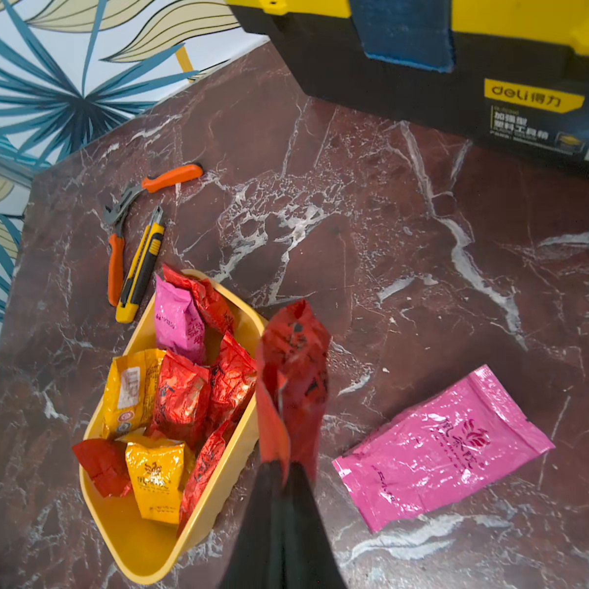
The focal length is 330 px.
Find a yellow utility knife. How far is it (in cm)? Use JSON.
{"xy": [144, 262], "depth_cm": 45.0}
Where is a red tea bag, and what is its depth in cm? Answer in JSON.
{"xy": [179, 415], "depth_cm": 30.7}
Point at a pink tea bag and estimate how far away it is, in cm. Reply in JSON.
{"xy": [179, 324], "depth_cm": 31.2}
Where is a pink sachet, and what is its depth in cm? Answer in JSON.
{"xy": [461, 438], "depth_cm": 21.2}
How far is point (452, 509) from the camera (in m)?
0.24
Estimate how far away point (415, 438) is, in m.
0.23
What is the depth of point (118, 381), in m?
0.31
